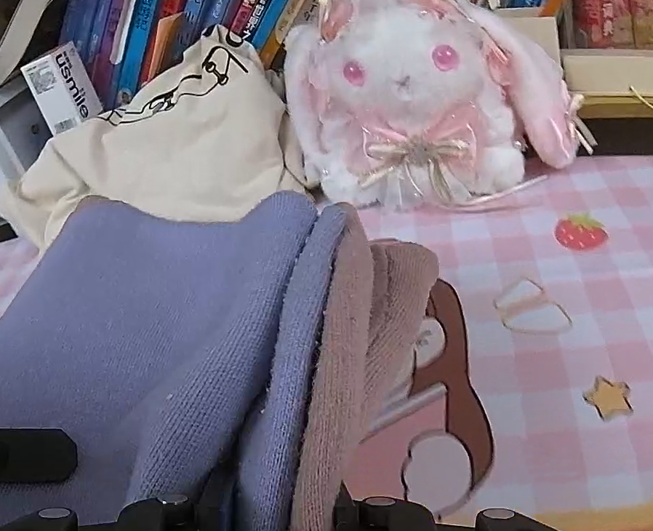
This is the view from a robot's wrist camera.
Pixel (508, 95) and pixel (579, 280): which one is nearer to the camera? pixel (579, 280)
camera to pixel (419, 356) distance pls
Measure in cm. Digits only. 28.3
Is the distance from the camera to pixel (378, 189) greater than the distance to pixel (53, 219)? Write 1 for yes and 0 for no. 0
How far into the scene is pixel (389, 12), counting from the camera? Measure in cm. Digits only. 33.4
